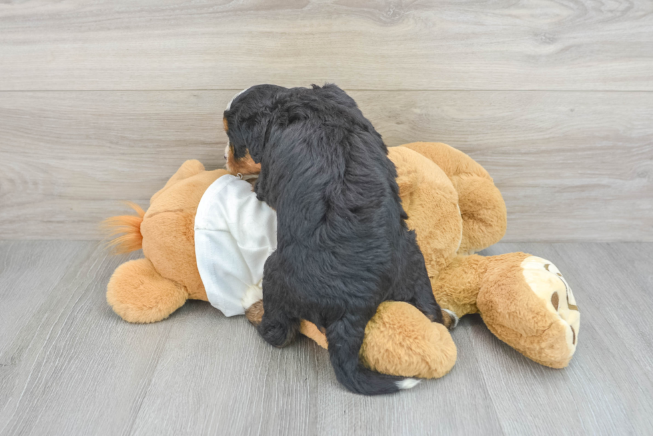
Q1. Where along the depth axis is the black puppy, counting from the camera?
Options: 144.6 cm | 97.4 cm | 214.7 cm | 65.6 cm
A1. 65.6 cm

